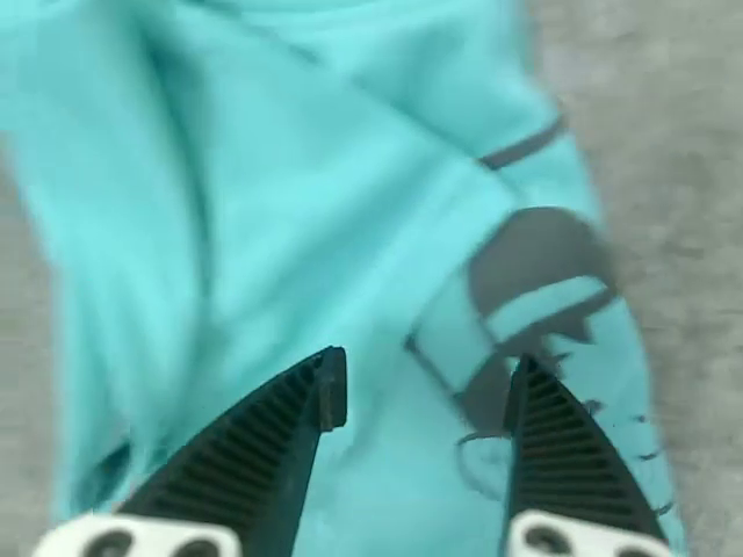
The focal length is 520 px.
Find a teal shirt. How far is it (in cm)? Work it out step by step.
Location: (291, 174)
Endpoints: (56, 278), (611, 278)
Size in the image = 611 - 56 = 555 px
Real size: about 14.6 cm
Depth = focal length * real size / size in the image = 520 * 14.6 / 555 = 13.7 cm
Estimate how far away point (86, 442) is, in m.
0.151
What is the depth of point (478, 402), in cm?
15.0
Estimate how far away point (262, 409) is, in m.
0.105
